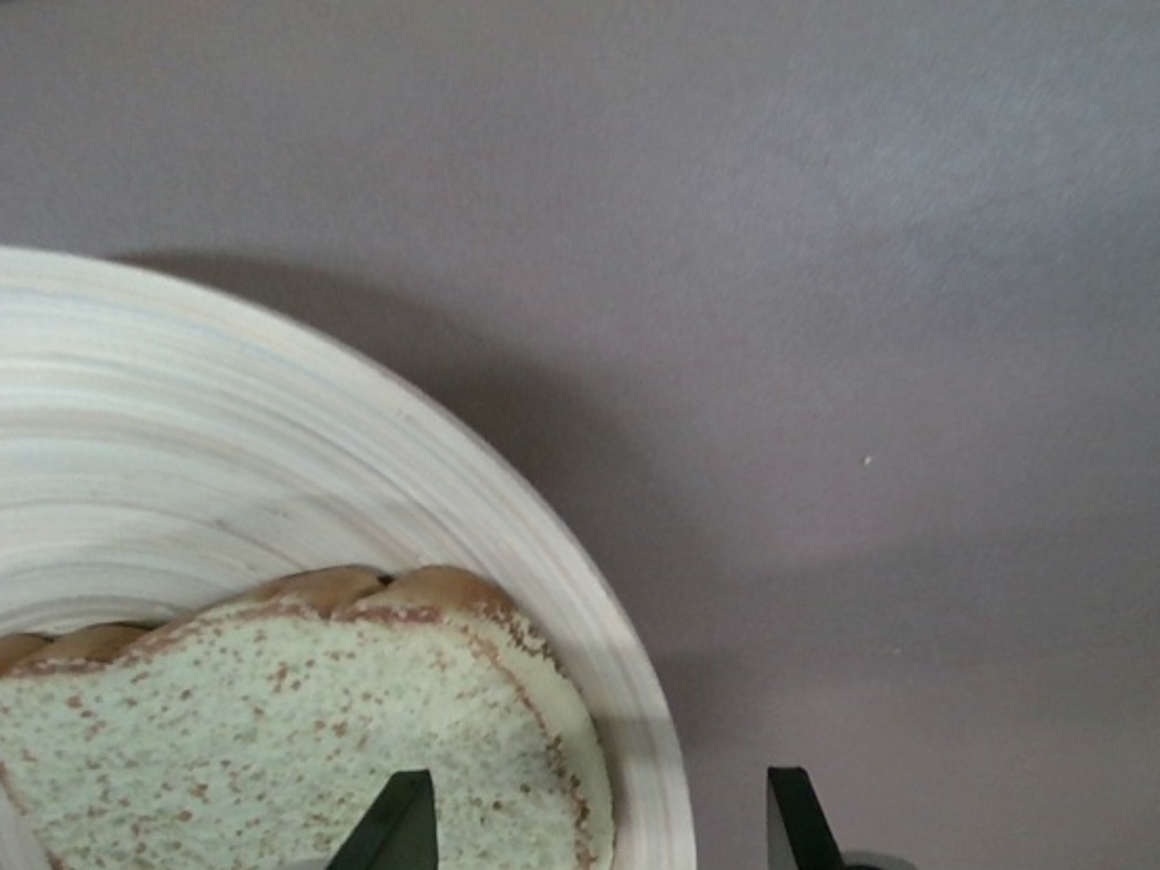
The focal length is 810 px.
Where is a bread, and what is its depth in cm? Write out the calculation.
Location: (273, 734)
Opposite edges: (48, 855), (596, 736)
Size in the image = sqrt((596 - 48)**2 + (855 - 736)**2) = 561 px
True size ~ 13.5 cm
Depth = focal length * true size / size in the image = 810 * 13.5 / 561 = 19.5 cm
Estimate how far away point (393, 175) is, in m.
0.19
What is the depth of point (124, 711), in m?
0.18
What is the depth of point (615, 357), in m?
0.21
